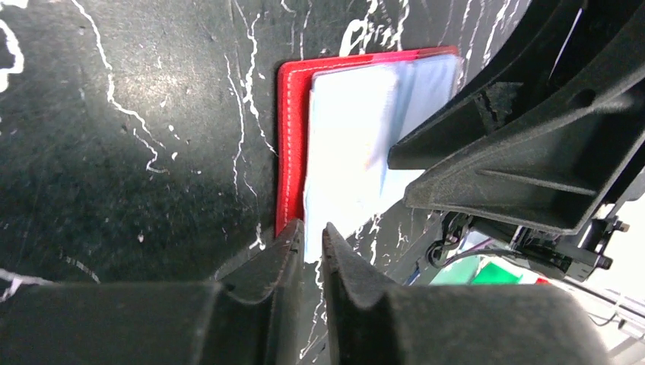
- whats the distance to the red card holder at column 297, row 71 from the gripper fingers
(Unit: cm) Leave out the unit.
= 6.6
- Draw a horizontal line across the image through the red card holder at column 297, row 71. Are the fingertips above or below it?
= below
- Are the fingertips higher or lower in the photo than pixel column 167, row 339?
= higher
